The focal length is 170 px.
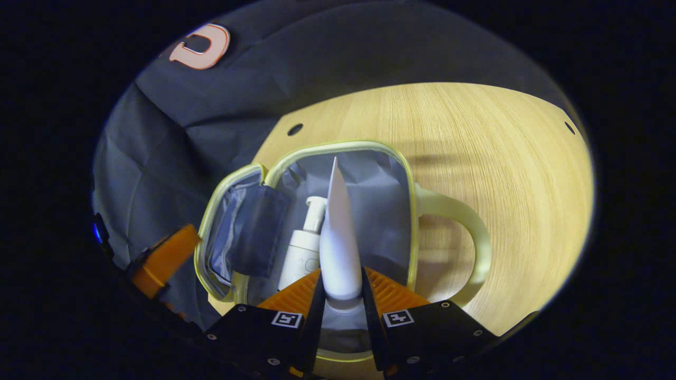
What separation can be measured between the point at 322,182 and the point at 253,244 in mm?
146

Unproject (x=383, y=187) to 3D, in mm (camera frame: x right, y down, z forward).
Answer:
(58, -11, 217)

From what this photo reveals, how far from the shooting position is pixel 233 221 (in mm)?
295

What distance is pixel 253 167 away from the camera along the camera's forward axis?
0.942 ft

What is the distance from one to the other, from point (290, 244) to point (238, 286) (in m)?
0.107

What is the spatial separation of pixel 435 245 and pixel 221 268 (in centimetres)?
38.6

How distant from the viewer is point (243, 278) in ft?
0.568

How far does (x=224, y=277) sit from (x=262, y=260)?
0.158m

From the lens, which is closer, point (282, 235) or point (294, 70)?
point (282, 235)

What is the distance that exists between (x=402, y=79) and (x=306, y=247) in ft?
1.465

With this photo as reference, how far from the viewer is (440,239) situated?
0.162 meters

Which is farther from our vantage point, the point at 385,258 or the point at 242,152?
the point at 242,152

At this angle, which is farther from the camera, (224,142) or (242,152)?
(242,152)

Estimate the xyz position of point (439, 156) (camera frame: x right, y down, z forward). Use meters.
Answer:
(0.144, -0.063, 0.209)

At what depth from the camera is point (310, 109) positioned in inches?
17.32

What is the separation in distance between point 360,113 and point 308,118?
0.535ft

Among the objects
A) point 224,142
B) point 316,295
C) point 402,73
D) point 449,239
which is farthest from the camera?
point 224,142

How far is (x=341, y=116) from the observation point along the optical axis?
13.97 inches

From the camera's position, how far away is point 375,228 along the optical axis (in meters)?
0.201

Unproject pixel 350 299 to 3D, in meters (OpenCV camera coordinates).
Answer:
(0.008, 0.086, 0.101)

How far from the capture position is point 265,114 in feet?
1.542

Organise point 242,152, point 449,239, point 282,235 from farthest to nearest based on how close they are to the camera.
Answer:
point 242,152
point 282,235
point 449,239

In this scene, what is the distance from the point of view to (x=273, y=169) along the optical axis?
24.5 cm
